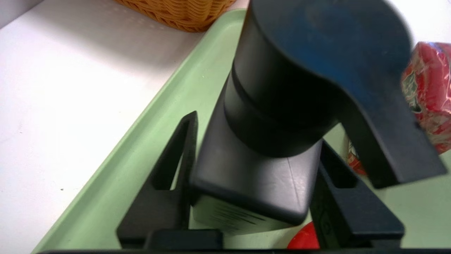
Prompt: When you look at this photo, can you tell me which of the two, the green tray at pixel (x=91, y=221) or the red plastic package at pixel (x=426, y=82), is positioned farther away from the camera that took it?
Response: the green tray

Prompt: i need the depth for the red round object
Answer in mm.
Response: 131 millimetres

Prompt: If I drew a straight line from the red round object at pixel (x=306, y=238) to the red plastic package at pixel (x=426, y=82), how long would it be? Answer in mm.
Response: 103 millimetres

